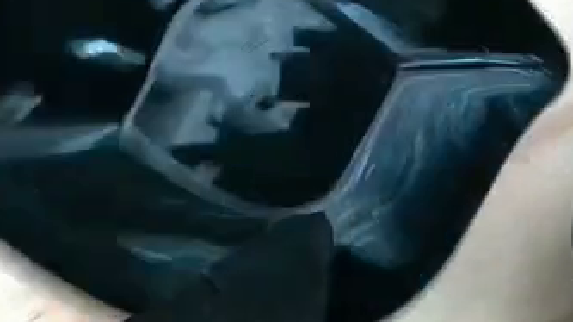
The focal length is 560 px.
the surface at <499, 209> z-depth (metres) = 0.134
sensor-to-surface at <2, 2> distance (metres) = 0.129
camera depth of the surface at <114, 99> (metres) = 0.130
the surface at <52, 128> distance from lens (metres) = 0.131
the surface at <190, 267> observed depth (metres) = 0.135
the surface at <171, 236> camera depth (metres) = 0.134
